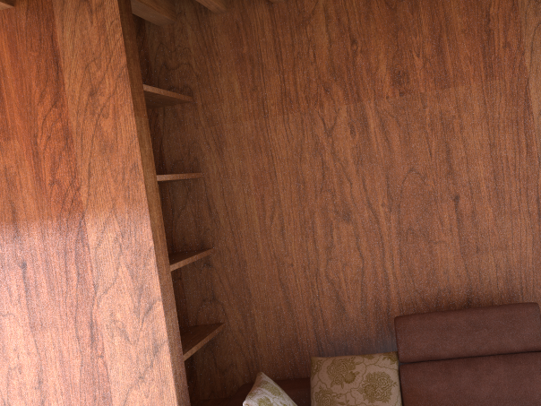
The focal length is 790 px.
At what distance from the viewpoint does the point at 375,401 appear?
3.45 m

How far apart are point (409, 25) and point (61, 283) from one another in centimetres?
196

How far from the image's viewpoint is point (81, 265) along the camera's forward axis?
10.5ft

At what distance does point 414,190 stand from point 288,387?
110 centimetres

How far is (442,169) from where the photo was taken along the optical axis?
3724 millimetres

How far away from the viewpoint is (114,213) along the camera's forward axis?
10.4ft

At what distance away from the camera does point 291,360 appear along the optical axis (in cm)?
391

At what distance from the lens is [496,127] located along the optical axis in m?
3.67

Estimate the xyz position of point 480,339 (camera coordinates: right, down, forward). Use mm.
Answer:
(919, 596, 3490)

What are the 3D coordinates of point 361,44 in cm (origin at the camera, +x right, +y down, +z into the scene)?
(43, -75, 377)

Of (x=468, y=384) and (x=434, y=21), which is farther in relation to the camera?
(x=434, y=21)

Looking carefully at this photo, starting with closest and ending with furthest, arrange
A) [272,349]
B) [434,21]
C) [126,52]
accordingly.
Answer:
1. [126,52]
2. [434,21]
3. [272,349]

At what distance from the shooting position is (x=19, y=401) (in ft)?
10.8

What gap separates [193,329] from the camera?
3.89 meters

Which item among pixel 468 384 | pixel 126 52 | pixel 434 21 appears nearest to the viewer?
pixel 126 52

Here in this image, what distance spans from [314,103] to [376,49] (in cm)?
38

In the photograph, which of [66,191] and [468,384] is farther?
[468,384]

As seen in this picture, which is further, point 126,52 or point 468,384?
point 468,384

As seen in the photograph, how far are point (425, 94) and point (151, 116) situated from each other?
4.44 feet

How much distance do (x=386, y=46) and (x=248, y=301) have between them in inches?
55.2

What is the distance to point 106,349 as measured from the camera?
10.5 ft

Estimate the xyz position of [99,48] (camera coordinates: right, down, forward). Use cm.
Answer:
(-68, -61, 314)

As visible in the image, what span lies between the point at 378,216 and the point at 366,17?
3.09 ft
